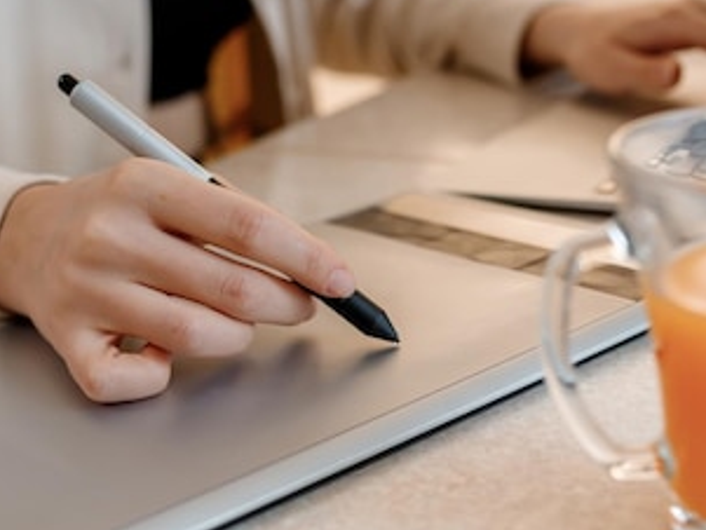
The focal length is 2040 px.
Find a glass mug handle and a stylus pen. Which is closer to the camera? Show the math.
Glass mug handle: pixel (568, 374), depth ≈ 50.8 cm
Stylus pen: pixel (181, 160), depth ≈ 60.2 cm
Depths: 50.8 < 60.2
Closer: glass mug handle
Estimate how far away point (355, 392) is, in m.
0.566
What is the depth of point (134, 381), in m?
0.568
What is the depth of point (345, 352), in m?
0.589
